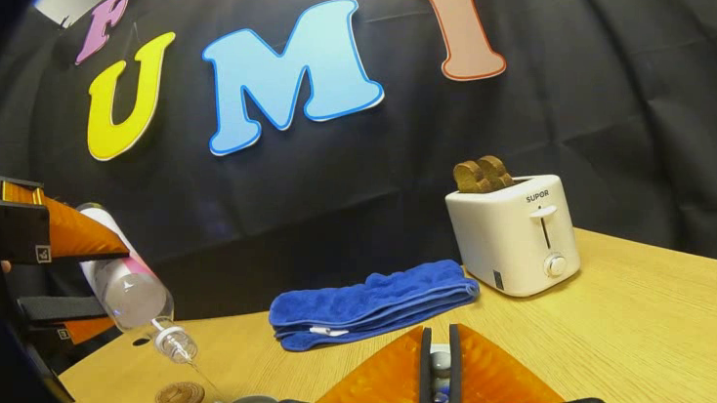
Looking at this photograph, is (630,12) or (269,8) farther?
(269,8)

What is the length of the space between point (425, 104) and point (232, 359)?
64.2cm

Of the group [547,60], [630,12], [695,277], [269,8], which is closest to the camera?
[695,277]

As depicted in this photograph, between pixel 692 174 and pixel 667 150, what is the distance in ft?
0.241

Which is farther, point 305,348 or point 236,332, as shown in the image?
point 236,332

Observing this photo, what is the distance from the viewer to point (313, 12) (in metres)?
0.601

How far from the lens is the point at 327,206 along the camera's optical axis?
2.005 ft

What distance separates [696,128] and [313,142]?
73.1 cm

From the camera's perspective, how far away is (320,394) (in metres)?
0.282

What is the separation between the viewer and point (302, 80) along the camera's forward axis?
1.975 feet

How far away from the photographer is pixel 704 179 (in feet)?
0.906

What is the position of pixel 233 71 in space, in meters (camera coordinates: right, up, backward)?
(-0.296, 0.316, -0.607)

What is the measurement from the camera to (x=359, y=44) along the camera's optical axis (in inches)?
23.48

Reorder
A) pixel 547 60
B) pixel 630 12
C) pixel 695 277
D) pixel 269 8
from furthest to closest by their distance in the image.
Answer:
pixel 269 8, pixel 547 60, pixel 630 12, pixel 695 277

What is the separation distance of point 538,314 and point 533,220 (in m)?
0.134

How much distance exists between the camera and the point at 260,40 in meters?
0.607

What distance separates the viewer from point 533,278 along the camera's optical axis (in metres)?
0.340

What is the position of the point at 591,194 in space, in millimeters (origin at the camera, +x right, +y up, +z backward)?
(497, 15, -536)

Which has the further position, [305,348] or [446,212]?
[446,212]

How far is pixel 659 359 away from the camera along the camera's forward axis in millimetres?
126

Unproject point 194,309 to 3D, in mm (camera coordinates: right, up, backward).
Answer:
(-419, -292, -652)

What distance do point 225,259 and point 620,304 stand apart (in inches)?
27.36

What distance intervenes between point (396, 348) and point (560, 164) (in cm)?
65.2
